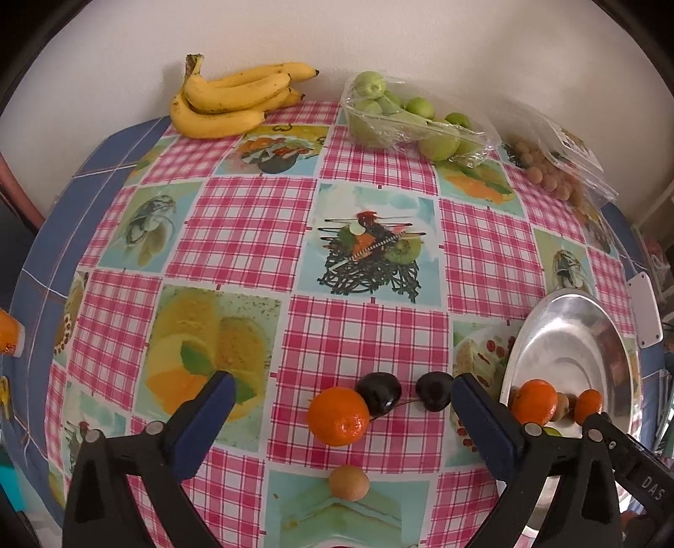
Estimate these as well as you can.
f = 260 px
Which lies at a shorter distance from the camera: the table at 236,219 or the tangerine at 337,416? the tangerine
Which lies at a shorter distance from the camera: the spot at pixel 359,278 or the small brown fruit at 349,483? the small brown fruit at 349,483
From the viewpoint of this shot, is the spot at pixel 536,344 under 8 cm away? no
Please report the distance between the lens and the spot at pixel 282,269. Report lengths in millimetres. 206 mm
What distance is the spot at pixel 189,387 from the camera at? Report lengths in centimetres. 16.5 cm
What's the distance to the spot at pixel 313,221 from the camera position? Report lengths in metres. 0.225 m
